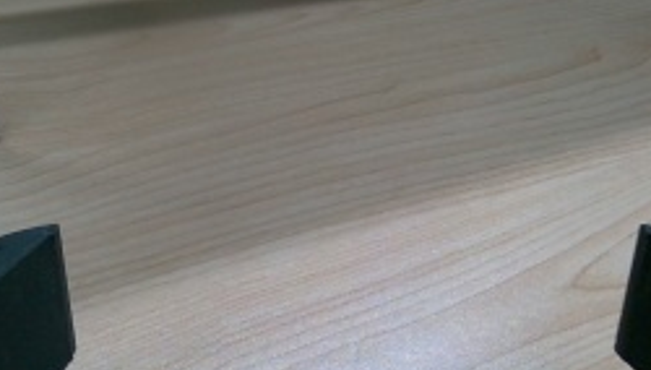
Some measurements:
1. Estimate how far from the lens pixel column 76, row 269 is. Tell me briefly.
12.3 cm, roughly.
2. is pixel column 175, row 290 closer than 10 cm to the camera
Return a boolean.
False
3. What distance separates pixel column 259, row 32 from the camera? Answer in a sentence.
The depth is 23.8 cm.
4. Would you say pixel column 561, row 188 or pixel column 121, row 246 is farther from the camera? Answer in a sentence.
The farther one is pixel column 561, row 188.
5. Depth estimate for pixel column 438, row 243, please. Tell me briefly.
Around 14.3 cm.
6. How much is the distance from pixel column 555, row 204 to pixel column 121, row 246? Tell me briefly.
Straight line: 11.7 cm.
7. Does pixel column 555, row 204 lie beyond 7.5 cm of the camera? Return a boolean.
True
